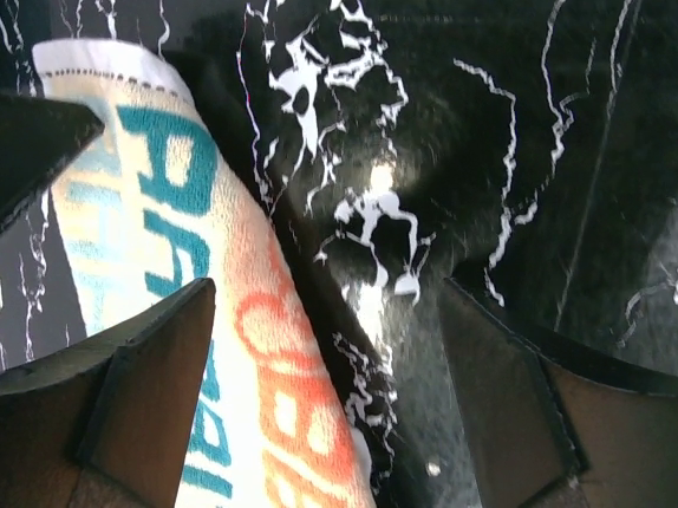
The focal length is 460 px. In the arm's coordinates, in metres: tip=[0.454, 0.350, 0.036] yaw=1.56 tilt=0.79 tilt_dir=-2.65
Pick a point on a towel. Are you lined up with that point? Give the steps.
Towel: pixel (156, 215)
Going straight down, the gripper lands at: (353, 271)
Gap right in the image ≈ -0.072 m
Gap up in the image ≈ 0.019 m
Image right, in the arm's axes = (cos(yaw), sin(yaw)) = (cos(1.56), sin(1.56)) = (0.011, 1.000)
Image up, in the arm's axes = (-sin(yaw), cos(yaw)) = (-1.000, 0.011)
Move = gap right * image right + gap up * image up = -0.072 * (0.011, 1.000) + 0.019 * (-1.000, 0.011) = (-0.020, -0.072) m
Target = tip + move = (0.454, 0.350) + (-0.020, -0.072) = (0.434, 0.278) m
Distance to move = sqrt((-0.020)^2 + (-0.072)^2) = 0.075 m
Lined up (within 0.02 m)? 0.075 >= 0.02, so no
